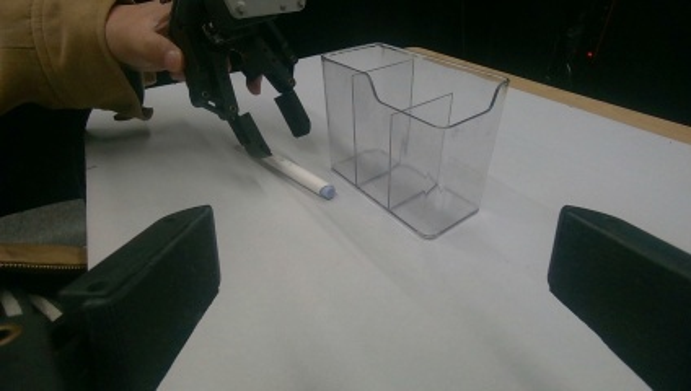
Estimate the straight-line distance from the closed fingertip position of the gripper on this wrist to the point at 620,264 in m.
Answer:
0.063

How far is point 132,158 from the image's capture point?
0.354 m

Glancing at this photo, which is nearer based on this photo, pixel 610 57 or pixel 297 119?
pixel 297 119

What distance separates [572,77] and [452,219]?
7.078ft

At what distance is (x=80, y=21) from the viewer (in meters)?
0.293

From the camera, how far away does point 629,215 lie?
0.854 feet

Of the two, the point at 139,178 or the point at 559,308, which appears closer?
the point at 559,308

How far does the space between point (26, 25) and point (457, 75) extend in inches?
13.75

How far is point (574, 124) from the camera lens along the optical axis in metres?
0.382

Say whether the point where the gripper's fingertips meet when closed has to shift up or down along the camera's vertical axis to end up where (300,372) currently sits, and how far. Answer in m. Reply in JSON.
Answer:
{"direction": "down", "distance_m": 0.080}

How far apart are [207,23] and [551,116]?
366 mm

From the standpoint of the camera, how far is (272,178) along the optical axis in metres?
0.320

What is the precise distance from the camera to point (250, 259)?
240mm

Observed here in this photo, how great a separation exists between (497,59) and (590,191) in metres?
1.703

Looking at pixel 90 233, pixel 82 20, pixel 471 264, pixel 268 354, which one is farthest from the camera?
pixel 82 20

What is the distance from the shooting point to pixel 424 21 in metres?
1.532

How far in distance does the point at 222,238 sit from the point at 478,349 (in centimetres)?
18.2

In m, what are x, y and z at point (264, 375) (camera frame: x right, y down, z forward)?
(-0.040, 0.089, 0.176)

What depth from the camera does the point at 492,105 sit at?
0.691 ft

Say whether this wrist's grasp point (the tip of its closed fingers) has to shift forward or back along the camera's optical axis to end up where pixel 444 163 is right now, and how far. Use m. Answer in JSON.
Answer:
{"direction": "forward", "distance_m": 0.098}

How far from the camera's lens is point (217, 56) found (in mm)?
272

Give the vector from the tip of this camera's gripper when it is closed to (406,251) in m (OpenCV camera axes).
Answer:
(0.033, 0.029, 0.129)

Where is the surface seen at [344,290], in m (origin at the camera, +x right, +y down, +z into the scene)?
(0.000, 0.058, 0.217)

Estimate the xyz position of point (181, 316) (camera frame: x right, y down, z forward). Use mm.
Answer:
(-35, 26, 75)

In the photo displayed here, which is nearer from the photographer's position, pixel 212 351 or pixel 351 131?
pixel 212 351

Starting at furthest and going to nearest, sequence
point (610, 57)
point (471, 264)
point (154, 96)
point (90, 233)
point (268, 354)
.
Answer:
point (610, 57), point (154, 96), point (90, 233), point (471, 264), point (268, 354)

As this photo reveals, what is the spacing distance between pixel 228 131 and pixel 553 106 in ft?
1.254
